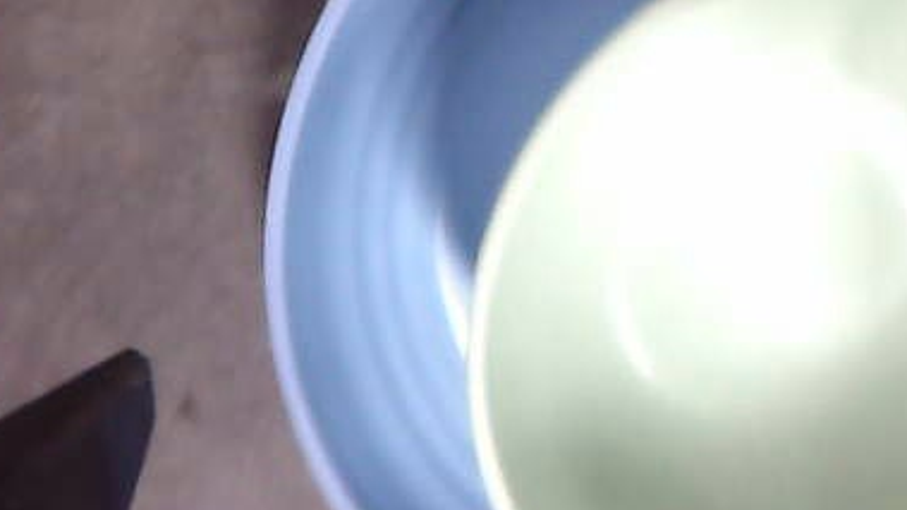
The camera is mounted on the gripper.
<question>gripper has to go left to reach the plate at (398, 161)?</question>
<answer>yep</answer>
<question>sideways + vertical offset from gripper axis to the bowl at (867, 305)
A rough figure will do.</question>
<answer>6 cm right and 4 cm down</answer>
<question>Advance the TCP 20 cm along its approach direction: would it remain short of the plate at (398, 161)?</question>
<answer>nope</answer>
